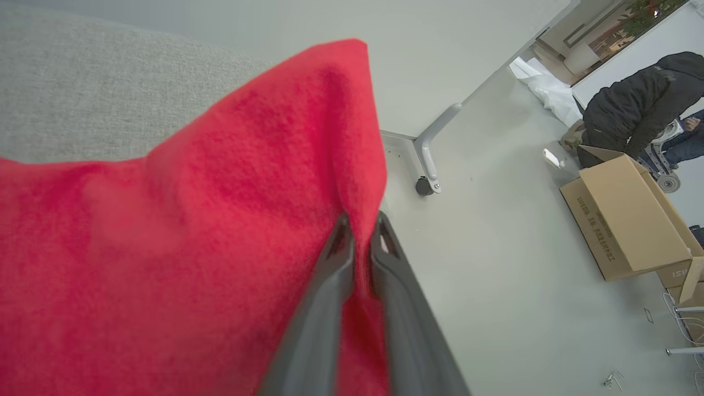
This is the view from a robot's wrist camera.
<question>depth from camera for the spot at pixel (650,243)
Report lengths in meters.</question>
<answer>0.919 meters</answer>
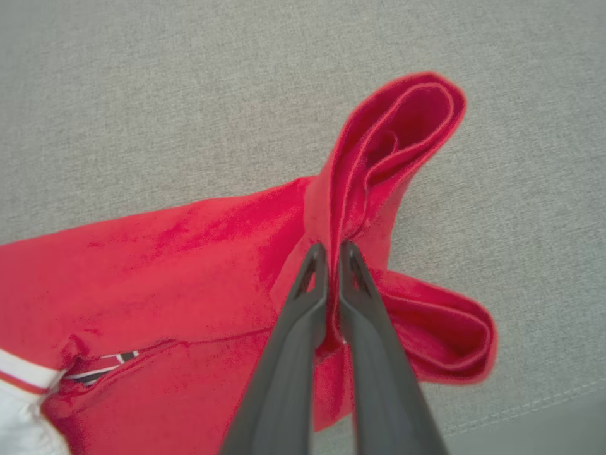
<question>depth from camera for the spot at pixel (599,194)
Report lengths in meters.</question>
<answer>0.181 meters</answer>
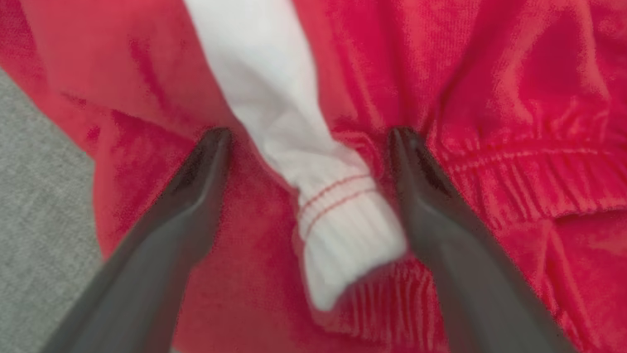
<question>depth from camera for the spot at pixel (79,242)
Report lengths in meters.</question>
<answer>0.105 meters</answer>
